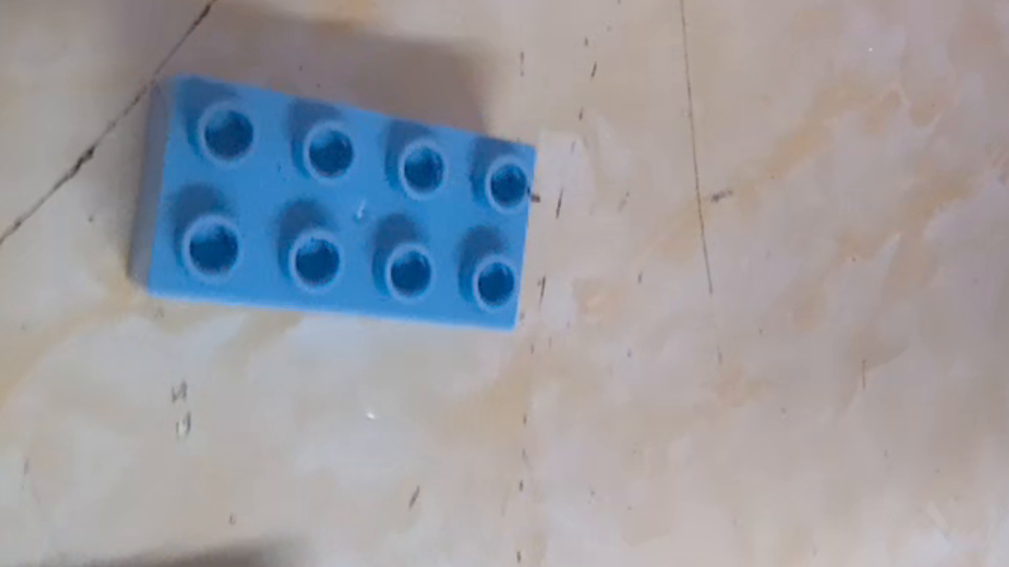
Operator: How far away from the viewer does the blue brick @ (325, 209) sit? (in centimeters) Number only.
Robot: 16
